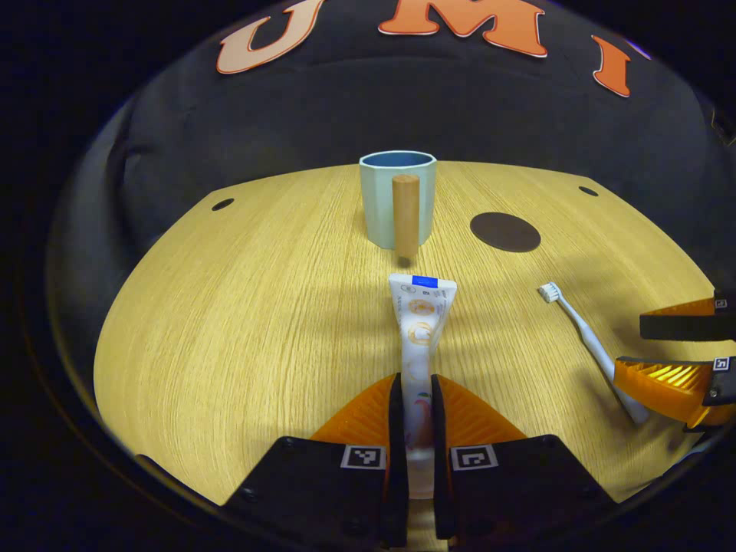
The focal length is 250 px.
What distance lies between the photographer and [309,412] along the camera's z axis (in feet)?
0.496

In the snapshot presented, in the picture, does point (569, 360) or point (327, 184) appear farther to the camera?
point (327, 184)

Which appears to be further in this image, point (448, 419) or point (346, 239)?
point (346, 239)

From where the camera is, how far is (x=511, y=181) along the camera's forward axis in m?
0.406

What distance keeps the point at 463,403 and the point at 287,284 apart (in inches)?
8.40

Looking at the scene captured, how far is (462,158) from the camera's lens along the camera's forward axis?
0.489 meters

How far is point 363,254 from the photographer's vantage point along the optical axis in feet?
0.905

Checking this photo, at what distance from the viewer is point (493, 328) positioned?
180 millimetres

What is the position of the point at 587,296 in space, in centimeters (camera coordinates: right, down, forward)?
(23.0, 2.4, 18.2)

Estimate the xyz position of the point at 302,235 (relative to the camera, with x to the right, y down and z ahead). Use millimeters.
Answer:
(-91, -61, 323)

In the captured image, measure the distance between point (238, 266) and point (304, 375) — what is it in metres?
0.195

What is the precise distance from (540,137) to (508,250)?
0.458 meters

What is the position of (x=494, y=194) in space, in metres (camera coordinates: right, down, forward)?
(0.210, -0.164, 0.360)

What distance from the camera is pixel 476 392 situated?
0.144m

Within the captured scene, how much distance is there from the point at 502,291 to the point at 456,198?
218 millimetres

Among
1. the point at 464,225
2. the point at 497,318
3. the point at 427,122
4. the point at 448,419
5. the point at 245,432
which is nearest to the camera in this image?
the point at 448,419

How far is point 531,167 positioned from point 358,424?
2.291 feet

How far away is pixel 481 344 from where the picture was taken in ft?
0.563

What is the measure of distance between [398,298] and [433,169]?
15.4cm

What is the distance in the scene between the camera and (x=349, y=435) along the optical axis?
0.081 meters

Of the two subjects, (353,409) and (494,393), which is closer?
(353,409)

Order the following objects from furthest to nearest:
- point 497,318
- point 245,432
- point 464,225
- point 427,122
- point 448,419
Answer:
point 427,122
point 464,225
point 497,318
point 245,432
point 448,419

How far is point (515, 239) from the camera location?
0.263m
